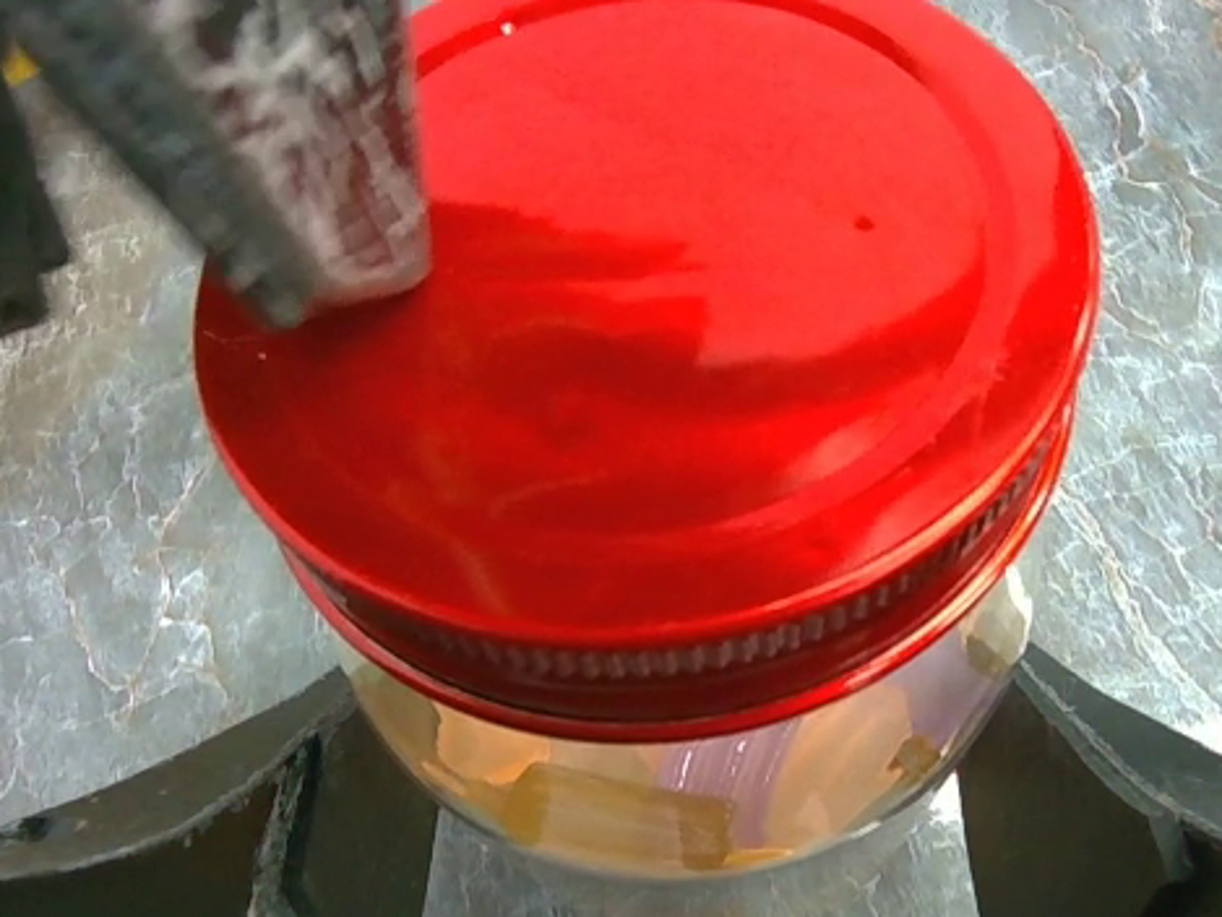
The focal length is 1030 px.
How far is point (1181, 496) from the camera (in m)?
0.203
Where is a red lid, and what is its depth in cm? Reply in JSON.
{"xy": [707, 425], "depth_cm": 6.3}
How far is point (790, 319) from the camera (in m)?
0.066
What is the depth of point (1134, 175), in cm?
24.2
